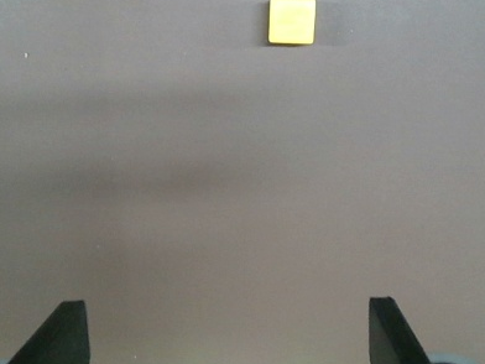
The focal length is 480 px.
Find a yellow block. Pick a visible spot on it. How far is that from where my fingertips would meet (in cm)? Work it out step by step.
Where the fingertips would meet: at (228, 306), depth: about 16.4 cm
Yellow block: at (291, 15), depth: about 53.8 cm
Forward = object depth - fingertip depth = 53.8 - 16.4 = 37.4 cm
Right of the fingertips: about 4.6 cm
Down from the fingertips: about -19.1 cm
Total distance = sqrt(forward^2 + right^2 + down^2) = sqrt(37.4^2 + 4.6^2 + (-19.1)^2) = 42.2 cm
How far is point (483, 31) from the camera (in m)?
0.58
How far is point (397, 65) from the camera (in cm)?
59.2
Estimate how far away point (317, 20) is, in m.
0.58
